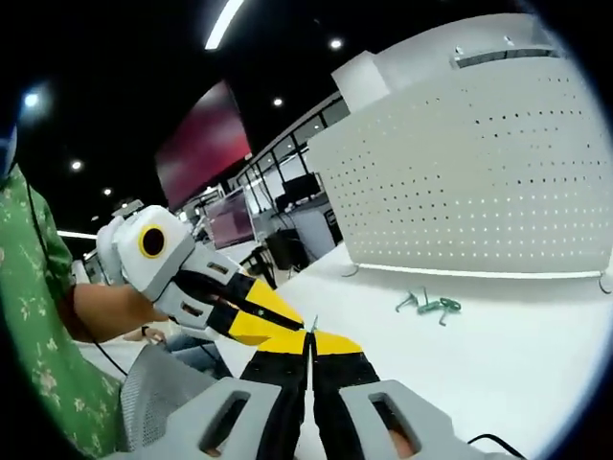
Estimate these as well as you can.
(1) closest to cam between point (383, 191) and the white perforated mounting board located at (479, 182)?
Solution: white perforated mounting board located at (479, 182)
(2) how far away is point (191, 208) from the camera in this shot
[m] No need to be exact. Just the number.
Solution: 4.8
(3) distance camera point (325, 229)
[m] No need to be exact. Just the number.
Solution: 2.4
(4) What's the front-to-back distance from point (148, 215) to point (269, 259), relative to the camera? [m] No need to be exact. Just the number.
Solution: 3.6
(5) How far away does point (199, 201) sit from the point where this was shot? [m] No need to be exact. Just the number.
Solution: 5.0
(6) Check whether the distance from the camera to point (443, 148) is below 0.15 m. Return a boolean.
Solution: False
